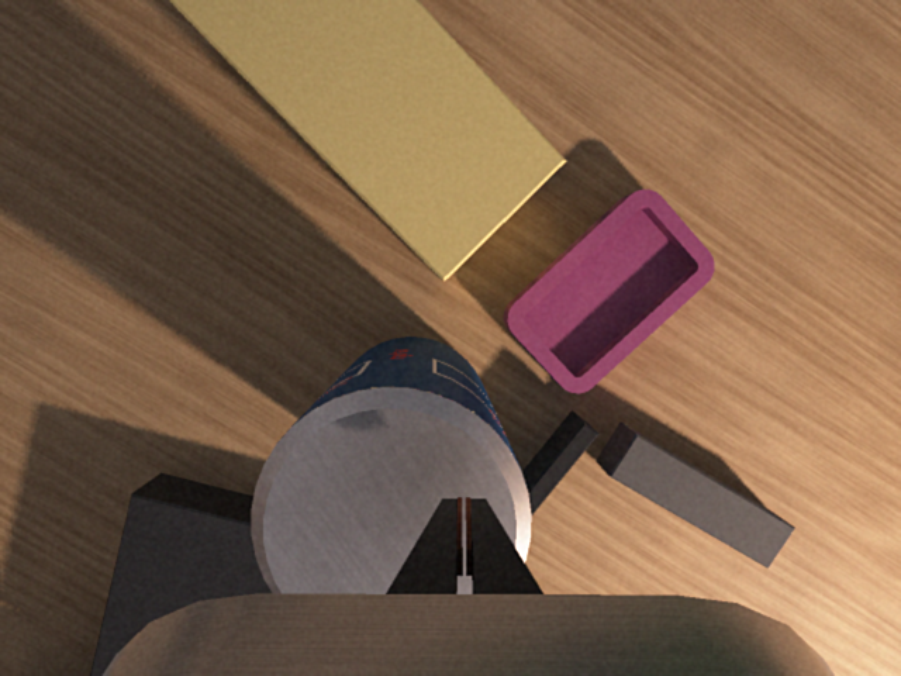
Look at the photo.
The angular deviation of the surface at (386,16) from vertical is 90°.
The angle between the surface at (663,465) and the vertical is 90°.
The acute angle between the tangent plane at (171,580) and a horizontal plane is 0°.
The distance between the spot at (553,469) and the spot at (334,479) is 127 millimeters.
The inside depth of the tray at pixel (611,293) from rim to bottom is 8 millimeters.
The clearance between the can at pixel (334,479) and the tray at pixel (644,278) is 22 millimeters.
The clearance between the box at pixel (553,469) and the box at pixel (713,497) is 14 millimeters.
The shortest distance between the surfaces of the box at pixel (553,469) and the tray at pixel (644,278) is 10 millimeters.
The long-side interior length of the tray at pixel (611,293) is 69 millimeters.
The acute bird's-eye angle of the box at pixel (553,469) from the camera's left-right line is 52°.
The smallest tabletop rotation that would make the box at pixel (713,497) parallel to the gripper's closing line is 31°.
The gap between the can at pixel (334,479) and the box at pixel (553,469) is 23 millimeters.
